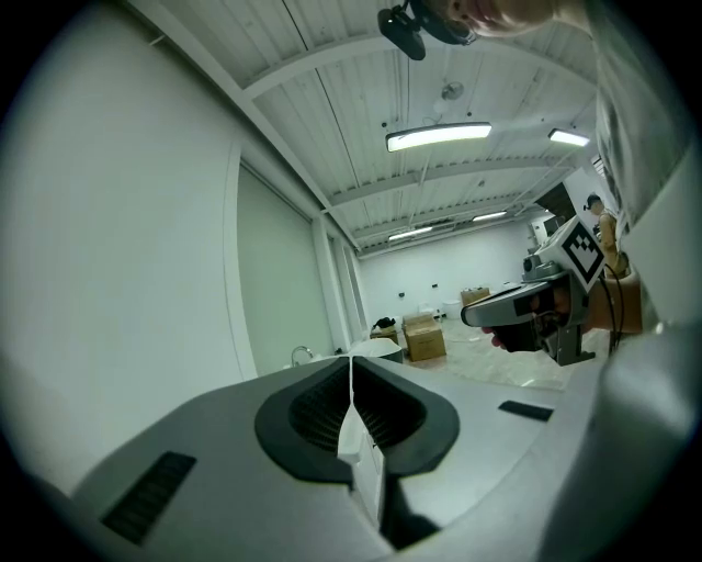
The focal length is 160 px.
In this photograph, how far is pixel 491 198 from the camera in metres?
3.529

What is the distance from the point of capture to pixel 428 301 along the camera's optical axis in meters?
4.832

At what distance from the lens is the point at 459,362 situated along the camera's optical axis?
2015 millimetres

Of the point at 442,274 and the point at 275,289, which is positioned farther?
the point at 442,274

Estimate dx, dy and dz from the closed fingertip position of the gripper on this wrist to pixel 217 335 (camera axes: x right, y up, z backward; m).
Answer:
(-0.559, -0.177, -0.442)

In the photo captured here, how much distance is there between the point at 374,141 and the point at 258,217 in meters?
1.553

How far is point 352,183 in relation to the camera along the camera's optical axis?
231.0 centimetres

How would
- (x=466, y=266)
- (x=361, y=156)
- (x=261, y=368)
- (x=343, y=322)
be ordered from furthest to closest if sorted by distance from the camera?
(x=466, y=266)
(x=343, y=322)
(x=361, y=156)
(x=261, y=368)

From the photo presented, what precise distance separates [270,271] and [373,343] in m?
1.840

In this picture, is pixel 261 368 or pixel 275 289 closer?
pixel 261 368

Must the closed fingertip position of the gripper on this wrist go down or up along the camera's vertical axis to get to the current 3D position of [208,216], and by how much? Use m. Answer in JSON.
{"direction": "up", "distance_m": 0.345}

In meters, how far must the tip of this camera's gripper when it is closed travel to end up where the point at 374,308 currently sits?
5.009

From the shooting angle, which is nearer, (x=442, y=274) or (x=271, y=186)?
(x=271, y=186)

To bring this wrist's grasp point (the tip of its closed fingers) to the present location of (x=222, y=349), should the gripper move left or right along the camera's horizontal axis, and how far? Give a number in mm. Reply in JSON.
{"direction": "left", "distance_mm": 544}

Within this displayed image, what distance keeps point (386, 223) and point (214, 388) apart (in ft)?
14.257

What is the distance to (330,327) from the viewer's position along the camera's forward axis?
2312mm

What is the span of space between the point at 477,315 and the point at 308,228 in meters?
2.498

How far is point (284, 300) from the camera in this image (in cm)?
138.3

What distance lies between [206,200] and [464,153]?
3169 mm

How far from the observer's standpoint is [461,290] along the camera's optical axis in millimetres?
4725

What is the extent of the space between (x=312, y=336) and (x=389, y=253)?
3916 mm

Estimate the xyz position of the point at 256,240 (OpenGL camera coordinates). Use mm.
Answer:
(-744, 298, -1166)

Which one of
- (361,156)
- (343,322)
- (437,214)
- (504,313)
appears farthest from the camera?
(437,214)

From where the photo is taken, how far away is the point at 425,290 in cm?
484.0

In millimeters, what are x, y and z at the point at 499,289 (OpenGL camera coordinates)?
(5050, -344, -4561)

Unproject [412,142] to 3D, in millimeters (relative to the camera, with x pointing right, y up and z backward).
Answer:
(592, 1332, -1282)

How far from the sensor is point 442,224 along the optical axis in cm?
442.6
